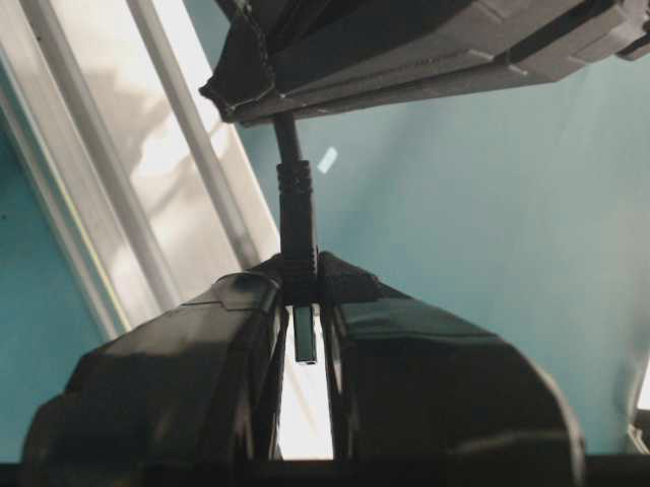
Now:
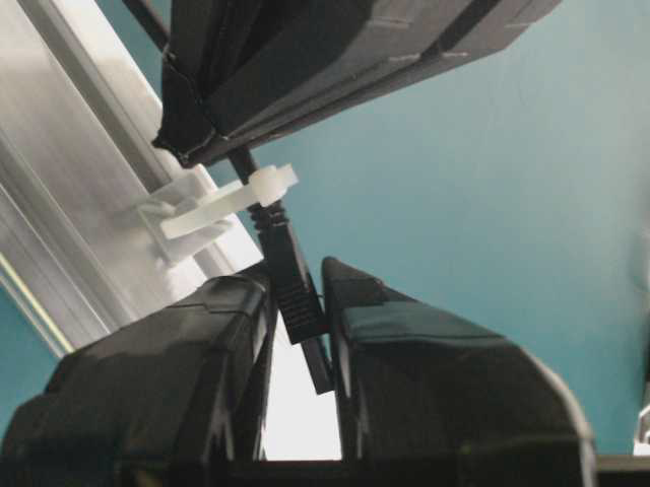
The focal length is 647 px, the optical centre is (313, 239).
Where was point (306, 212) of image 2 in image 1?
hidden
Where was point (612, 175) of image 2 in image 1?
[614, 299]
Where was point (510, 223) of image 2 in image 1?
[522, 332]
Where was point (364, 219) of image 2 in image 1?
hidden
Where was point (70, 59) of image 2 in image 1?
[202, 156]
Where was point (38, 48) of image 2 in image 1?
[179, 144]
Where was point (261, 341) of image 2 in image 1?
on the gripper
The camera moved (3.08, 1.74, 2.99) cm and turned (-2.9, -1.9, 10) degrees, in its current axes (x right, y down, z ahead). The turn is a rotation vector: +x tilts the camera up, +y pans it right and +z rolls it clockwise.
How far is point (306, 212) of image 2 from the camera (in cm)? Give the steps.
In image 1: hidden, so can't triangulate
Estimated depth ≈ 22.7 cm
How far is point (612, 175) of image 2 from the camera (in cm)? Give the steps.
In image 1: (614, 299)
Lens distortion: small
Without the rotation = (614, 299) rotated by (2.9, 1.9, -10) degrees = (643, 211)
Shift in y = 211 - 175 = 36 px
Pixels from centre = 211 - 239 = -28 px
Depth = (focal length · move down - pixels from centre · move ahead) / shift = (647 · 1.74 - (-28) · 2.99) / 36 = (1125.78 - (-83.72)) / 36 = 1209.5 / 36 = 33.6 cm
